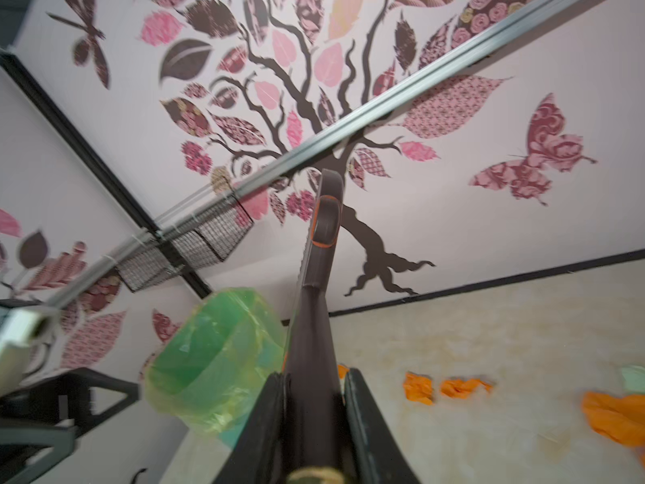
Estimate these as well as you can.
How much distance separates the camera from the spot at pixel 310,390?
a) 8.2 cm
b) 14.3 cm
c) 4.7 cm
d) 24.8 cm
a
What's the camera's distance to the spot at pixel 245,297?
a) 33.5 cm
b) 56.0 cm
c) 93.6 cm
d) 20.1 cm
b
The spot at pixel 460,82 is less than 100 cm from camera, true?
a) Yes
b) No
a
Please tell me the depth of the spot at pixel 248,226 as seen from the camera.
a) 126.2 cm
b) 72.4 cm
b
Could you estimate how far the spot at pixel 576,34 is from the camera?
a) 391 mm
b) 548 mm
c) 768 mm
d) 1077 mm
a
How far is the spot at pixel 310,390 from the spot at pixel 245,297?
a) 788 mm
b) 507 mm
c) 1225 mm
b
